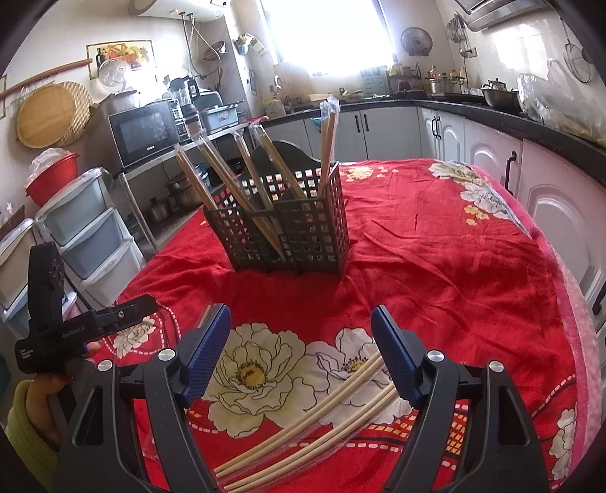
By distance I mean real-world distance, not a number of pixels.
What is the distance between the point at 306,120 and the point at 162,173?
1.067 meters

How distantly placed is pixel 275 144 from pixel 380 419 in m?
0.318

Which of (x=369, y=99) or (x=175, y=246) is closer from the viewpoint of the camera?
(x=175, y=246)

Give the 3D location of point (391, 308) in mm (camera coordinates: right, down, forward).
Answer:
(93, 60, 220)

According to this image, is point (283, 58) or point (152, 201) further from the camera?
point (283, 58)

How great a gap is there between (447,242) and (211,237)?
0.422 metres

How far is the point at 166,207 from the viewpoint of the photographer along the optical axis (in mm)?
1165

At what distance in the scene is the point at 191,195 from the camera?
1.144m

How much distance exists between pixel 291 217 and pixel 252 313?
120 millimetres

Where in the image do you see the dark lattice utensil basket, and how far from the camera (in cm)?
[288, 231], 27.4 cm

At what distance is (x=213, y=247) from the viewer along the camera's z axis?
42.1cm

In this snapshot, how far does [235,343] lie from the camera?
232 millimetres

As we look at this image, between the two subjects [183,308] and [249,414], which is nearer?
[249,414]

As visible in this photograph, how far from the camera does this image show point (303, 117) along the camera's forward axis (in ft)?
4.903

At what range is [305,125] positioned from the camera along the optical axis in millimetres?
1525

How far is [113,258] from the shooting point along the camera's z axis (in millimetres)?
701

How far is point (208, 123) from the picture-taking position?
1259mm

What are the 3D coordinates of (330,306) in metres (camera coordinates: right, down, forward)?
(0.032, 0.062, 0.246)
